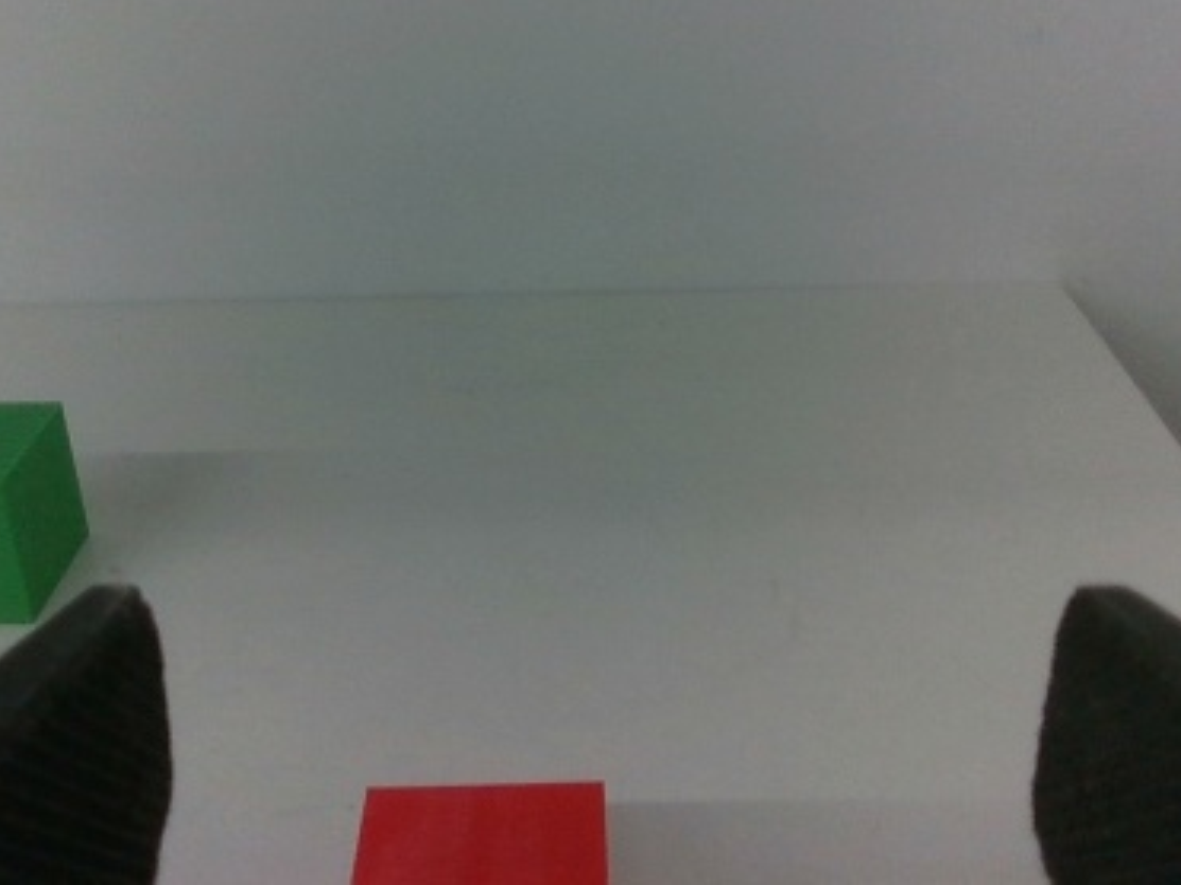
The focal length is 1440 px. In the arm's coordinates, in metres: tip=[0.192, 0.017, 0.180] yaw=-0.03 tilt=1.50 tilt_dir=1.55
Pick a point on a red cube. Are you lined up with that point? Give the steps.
Red cube: at (479, 832)
Going straight down, the gripper lands: below the image
Offset right in the image ≈ -0.019 m
Offset up in the image ≈ 0.126 m
Image right, in the arm's axes = (cos(yaw), sin(yaw)) = (cos(-0.03), sin(-0.03)) = (1.000, -0.030)
Image up, in the arm's axes = (-sin(yaw), cos(yaw)) = (0.030, 1.000)
Move = offset right × image right + offset up × image up = -0.019 × (1.000, -0.030) + 0.126 × (0.030, 1.000) = (-0.015, 0.127) m
New position = tip + move = (0.192, 0.017) + (-0.015, 0.127) = (0.177, 0.144) m
Distance to move = √((-0.015)² + 0.127²) = 0.128 m
Lined up (within 0.02 m)? 0.128 ≥ 0.02, so no
